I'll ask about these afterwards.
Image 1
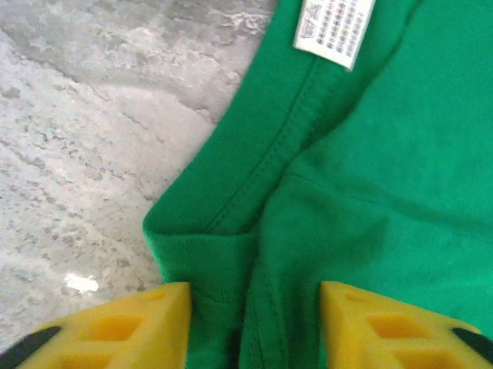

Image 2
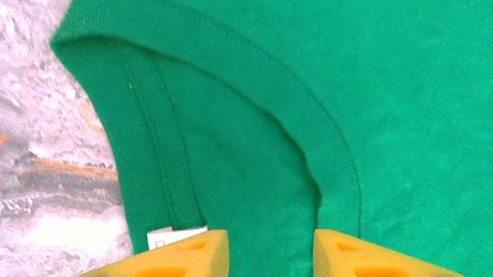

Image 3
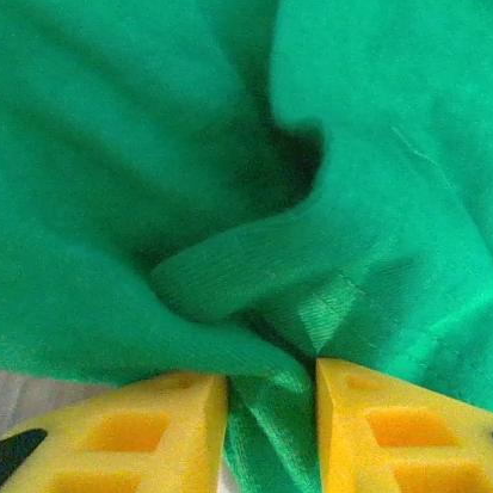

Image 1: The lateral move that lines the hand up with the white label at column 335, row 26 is 0.023 m to the right.
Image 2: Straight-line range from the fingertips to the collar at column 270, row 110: 0.058 m.
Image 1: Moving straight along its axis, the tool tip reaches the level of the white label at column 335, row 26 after 0.029 m.
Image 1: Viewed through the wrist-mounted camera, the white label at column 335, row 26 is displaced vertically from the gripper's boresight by 0.076 m up.
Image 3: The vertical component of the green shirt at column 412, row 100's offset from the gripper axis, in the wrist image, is 0.048 m up.
